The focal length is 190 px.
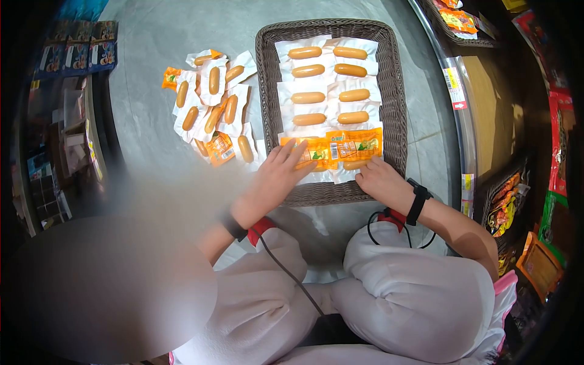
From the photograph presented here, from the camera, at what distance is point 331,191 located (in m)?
0.408

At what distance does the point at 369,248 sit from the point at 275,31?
0.481 m

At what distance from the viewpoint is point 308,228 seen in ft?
1.640

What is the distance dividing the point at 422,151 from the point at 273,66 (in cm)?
42.5

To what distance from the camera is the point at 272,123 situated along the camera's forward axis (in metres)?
0.367

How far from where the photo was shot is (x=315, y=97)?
0.377m

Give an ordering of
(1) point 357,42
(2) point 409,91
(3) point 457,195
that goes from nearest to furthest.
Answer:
(1) point 357,42 < (2) point 409,91 < (3) point 457,195

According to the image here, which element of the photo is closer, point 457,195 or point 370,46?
point 370,46

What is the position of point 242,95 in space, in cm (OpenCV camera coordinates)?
(-12.3, -18.0, 39.9)

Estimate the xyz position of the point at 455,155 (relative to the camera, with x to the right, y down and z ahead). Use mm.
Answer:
(475, -52, 404)

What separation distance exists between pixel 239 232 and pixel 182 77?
40.7 centimetres

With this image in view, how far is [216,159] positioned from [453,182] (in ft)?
2.250

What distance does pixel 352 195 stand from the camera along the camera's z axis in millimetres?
391

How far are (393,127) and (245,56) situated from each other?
1.245 feet

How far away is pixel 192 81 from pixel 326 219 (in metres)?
0.500

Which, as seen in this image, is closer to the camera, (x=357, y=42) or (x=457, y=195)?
(x=357, y=42)

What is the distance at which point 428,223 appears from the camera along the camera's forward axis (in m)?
0.262

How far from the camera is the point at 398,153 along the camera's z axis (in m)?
0.356

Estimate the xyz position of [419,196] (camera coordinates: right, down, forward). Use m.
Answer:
(0.218, 0.041, 0.275)

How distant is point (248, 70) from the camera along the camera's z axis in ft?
1.257

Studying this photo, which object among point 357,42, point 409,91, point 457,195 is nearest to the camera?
point 357,42

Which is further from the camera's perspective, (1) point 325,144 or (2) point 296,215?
(2) point 296,215

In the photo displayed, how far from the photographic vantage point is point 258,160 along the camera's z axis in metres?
0.446
